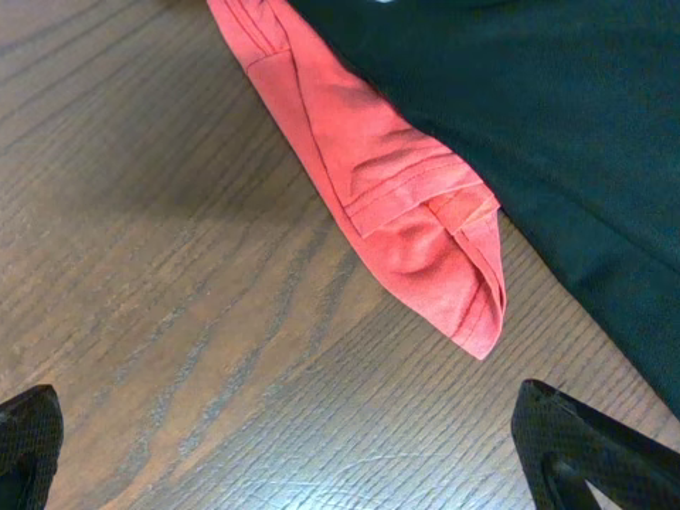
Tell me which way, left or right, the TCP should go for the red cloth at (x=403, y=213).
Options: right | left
right
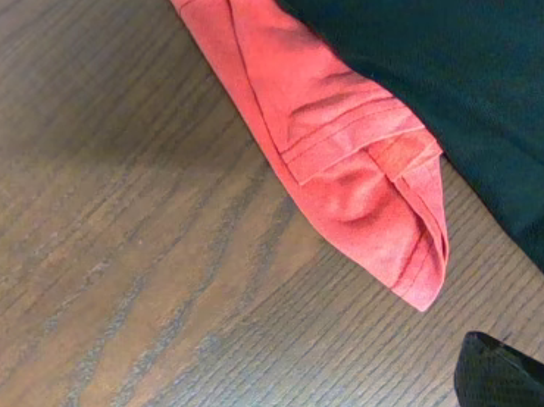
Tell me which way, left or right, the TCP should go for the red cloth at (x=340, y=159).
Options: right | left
right
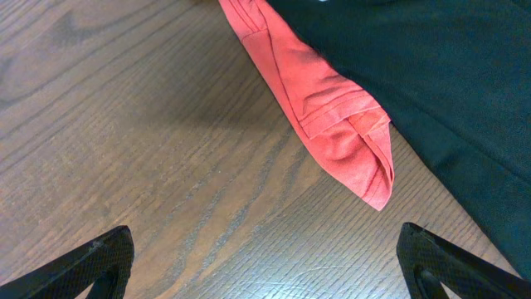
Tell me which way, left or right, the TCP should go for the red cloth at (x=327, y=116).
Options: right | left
right
